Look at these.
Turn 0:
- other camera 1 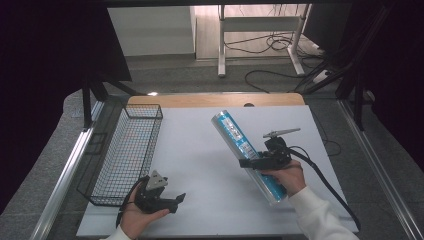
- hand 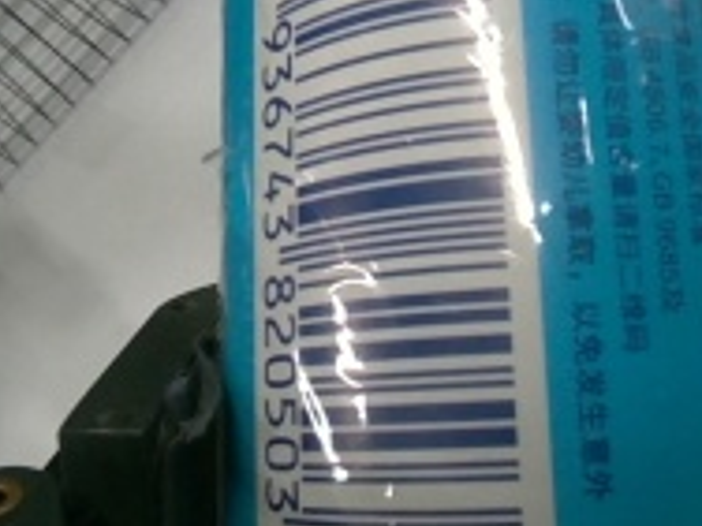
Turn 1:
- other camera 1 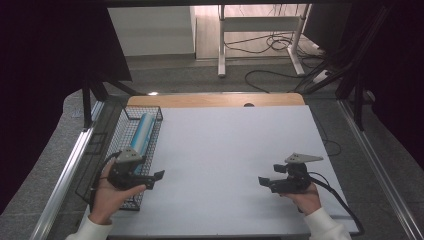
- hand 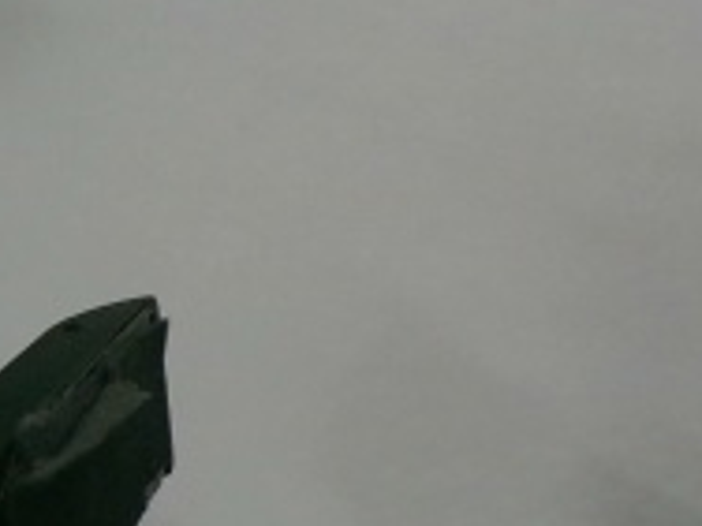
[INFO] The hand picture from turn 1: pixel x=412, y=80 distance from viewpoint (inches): 9.1
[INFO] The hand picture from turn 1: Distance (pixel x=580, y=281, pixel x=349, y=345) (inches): 2.1
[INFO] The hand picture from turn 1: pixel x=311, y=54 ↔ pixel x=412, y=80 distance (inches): 1.5
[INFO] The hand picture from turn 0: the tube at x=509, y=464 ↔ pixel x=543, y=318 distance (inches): 0.5
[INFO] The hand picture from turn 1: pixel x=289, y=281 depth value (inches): 8.0
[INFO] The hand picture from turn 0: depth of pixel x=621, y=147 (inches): 2.5
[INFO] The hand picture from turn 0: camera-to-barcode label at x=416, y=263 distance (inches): 2.6
